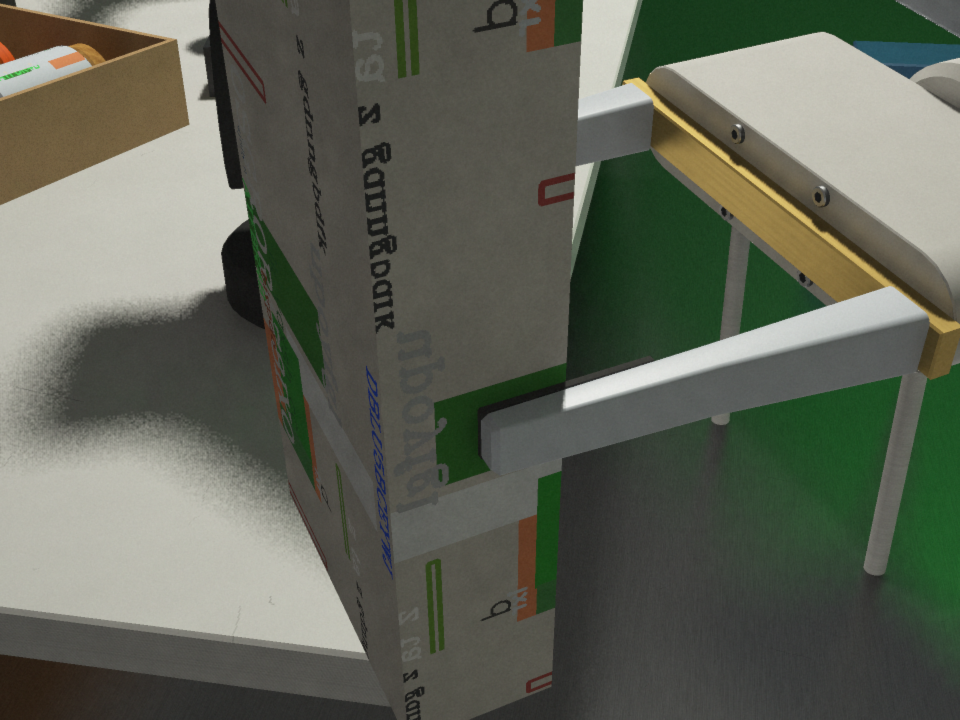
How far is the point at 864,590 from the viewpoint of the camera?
1539 millimetres

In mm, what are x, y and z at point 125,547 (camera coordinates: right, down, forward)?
(-166, 88, 555)

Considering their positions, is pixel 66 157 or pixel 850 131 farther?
pixel 66 157

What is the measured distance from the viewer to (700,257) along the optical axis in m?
2.363

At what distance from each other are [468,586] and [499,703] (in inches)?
1.84

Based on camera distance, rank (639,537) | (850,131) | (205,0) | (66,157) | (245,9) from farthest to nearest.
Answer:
(639,537)
(205,0)
(66,157)
(850,131)
(245,9)

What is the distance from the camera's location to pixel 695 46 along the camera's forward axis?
3563 millimetres

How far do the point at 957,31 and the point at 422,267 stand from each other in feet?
0.938

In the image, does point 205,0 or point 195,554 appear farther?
point 205,0

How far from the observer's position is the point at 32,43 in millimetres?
1095

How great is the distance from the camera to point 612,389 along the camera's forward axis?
22.9cm

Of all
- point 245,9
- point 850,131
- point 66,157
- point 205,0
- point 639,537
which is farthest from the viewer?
point 639,537

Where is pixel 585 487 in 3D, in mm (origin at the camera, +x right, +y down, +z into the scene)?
(154, 186, 1732)

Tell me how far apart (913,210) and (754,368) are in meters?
0.060

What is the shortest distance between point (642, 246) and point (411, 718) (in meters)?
2.184

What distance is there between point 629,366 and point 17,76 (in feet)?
2.772

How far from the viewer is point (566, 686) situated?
55.33 inches

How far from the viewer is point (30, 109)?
0.894 m

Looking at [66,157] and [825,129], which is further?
[66,157]

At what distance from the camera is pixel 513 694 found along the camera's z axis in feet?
0.944

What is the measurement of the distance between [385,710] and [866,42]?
1.867 meters

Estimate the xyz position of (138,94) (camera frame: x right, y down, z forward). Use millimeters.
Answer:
(-281, -219, 979)

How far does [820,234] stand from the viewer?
10.73 inches
